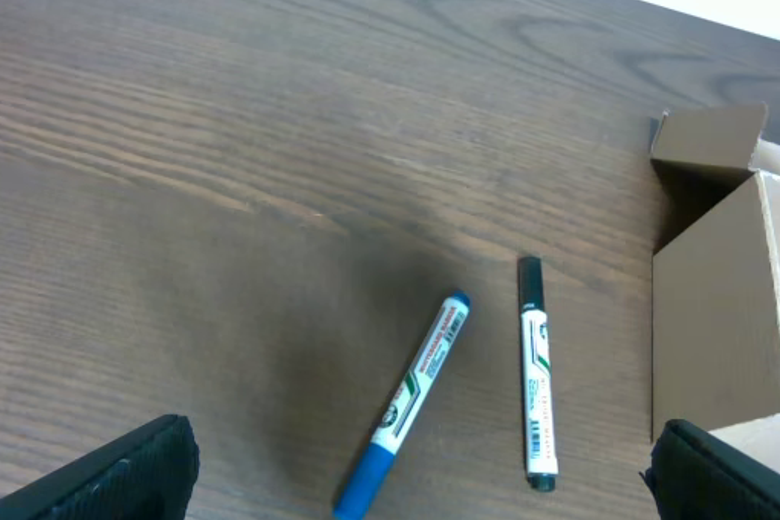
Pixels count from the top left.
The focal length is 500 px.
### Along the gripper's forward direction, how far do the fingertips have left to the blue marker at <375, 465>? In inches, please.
4.3 in.

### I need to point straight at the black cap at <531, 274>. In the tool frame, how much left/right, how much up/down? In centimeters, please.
Move the gripper 7.1 cm to the right and 7.1 cm down.

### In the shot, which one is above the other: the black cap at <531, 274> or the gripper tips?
In the shot, the black cap at <531, 274> is above the gripper tips.

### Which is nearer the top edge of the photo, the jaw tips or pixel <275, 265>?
Pixel <275, 265> is nearer the top of the photo than the jaw tips.

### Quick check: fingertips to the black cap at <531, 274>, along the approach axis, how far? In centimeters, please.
Approximately 21.5 cm.

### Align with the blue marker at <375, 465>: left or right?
Should be left.

